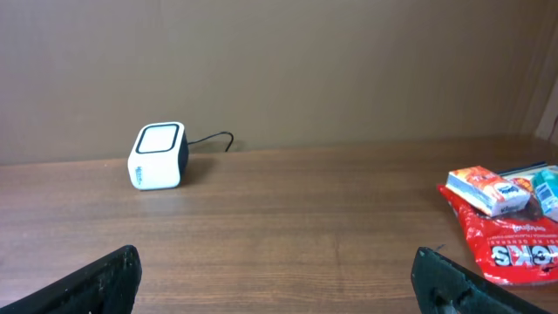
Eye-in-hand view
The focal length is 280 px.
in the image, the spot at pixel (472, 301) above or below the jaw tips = below
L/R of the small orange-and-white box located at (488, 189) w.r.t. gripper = right
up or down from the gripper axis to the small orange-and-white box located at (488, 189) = down
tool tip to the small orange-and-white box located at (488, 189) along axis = 228 millimeters
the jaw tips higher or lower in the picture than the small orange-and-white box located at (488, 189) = lower
